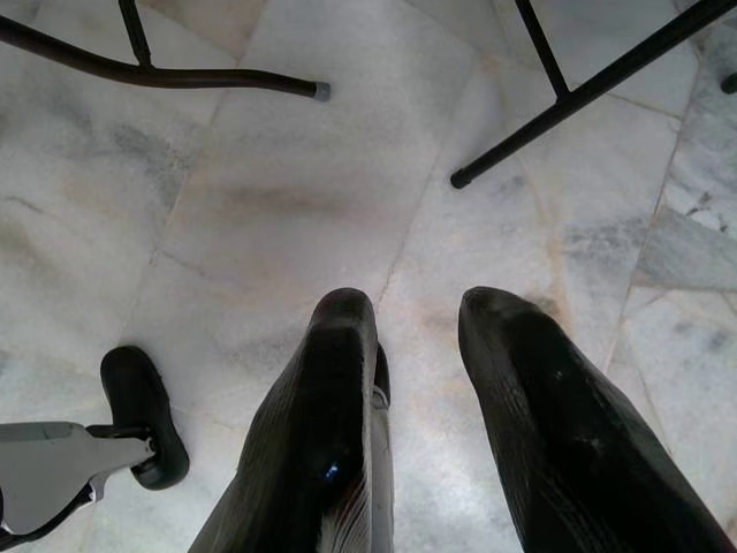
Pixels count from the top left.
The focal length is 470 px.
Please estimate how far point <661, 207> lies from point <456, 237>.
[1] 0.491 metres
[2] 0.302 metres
[2]
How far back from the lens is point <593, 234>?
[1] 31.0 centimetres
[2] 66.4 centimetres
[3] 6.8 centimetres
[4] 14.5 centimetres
[2]
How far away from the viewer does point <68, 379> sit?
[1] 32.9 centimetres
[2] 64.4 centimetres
[2]
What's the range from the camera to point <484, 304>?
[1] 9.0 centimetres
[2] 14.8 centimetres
[1]
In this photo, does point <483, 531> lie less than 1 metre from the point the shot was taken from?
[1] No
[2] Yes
[2]
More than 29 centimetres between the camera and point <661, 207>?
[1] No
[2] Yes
[2]
